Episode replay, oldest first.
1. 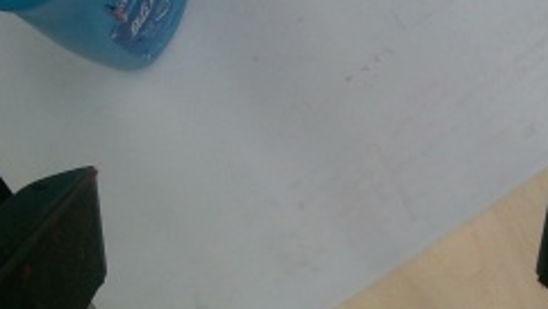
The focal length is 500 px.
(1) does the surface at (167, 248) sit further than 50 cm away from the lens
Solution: No
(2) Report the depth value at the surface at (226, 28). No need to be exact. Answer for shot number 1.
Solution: 32 cm
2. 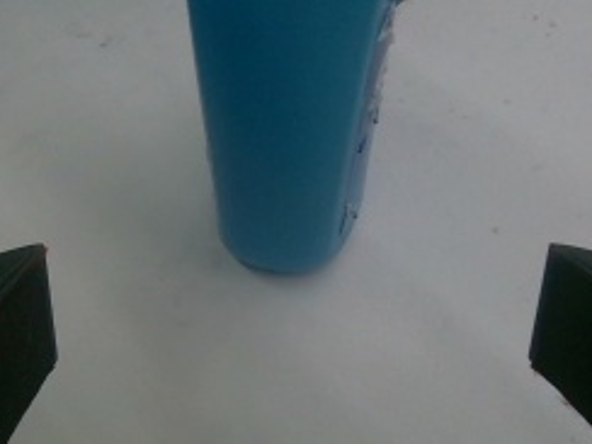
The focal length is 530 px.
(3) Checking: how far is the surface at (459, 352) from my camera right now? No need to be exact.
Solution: 23 cm
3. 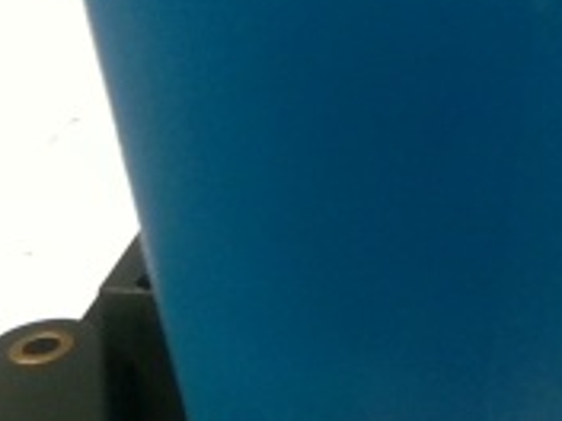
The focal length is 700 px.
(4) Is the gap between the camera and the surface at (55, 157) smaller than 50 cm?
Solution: Yes
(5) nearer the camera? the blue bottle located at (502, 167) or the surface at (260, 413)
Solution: The blue bottle located at (502, 167)
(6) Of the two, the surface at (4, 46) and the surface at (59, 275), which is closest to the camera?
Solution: The surface at (59, 275)
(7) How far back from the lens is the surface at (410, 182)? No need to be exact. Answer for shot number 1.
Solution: 33 cm
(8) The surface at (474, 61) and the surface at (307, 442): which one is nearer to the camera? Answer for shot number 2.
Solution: The surface at (307, 442)
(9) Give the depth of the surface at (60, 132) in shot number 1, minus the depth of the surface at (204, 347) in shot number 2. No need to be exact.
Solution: 10 cm
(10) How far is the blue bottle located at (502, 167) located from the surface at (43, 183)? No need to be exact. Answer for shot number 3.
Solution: 23 cm
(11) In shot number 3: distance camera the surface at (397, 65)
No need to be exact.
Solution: 4 cm
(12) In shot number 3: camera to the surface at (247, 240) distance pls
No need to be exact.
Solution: 5 cm
